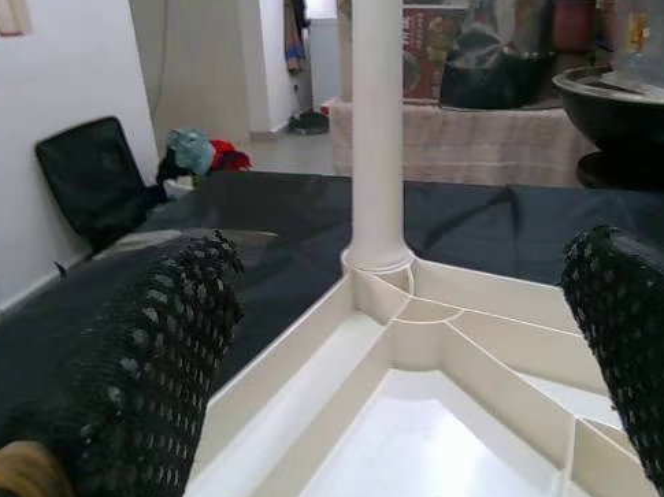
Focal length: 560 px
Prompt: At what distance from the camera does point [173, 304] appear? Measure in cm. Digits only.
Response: 7.8

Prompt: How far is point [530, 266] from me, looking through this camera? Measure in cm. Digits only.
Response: 45.5

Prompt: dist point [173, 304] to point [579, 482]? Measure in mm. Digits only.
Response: 234

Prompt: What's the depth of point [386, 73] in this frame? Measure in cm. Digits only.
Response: 33.6

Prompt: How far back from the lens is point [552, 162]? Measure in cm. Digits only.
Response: 105.5

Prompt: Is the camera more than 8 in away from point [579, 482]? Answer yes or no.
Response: yes

